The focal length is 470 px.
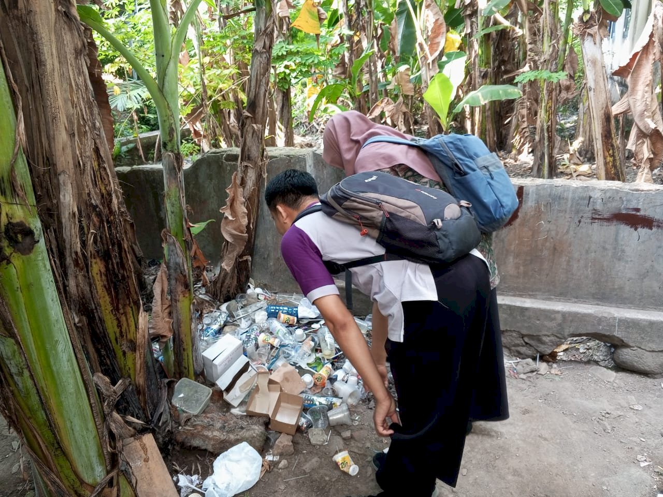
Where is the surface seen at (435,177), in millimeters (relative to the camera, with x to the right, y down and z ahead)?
(390, -266, 1759)

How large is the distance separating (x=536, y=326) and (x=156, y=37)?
2541mm

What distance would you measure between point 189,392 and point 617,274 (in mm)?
2442

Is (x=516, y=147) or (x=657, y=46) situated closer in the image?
(x=657, y=46)

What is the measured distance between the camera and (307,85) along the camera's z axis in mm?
6137

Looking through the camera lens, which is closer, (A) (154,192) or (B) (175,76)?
(B) (175,76)

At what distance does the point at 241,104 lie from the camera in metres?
4.41

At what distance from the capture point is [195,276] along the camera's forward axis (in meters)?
3.75

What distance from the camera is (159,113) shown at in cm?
200

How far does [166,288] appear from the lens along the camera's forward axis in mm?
2170

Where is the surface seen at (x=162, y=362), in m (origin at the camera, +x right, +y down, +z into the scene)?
(-0.85, 0.57, 2.36)

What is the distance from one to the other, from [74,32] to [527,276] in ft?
8.39

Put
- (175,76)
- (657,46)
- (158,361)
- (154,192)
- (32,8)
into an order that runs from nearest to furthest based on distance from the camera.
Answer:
(32,8)
(175,76)
(158,361)
(657,46)
(154,192)

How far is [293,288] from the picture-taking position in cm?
342

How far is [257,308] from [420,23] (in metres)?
2.36

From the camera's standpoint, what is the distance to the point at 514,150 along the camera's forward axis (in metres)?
4.66

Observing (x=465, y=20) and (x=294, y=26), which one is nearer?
(x=294, y=26)

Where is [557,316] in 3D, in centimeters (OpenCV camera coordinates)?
(134, 40, 277)

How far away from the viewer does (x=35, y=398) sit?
124 cm

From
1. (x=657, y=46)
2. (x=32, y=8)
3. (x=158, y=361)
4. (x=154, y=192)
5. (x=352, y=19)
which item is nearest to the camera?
(x=32, y=8)

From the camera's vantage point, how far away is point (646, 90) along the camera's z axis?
2.90m

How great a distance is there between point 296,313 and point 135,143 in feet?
8.91

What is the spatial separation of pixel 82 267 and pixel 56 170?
1.05 ft
